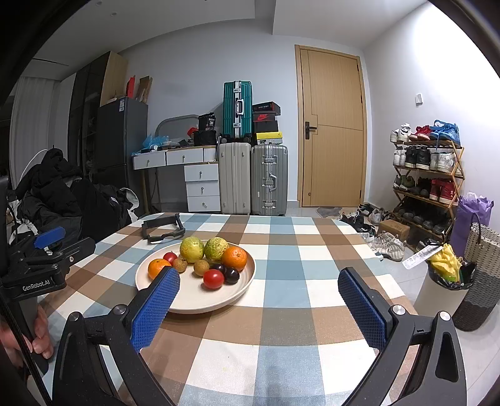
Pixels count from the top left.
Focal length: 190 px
the orange at pixel <235, 255>–the cream plate at pixel <193, 298> distance (metres)	0.095
the orange at pixel <235, 255> real width (metres)	0.039
distance camera to the orange at pixel <235, 255> (metres)	0.301
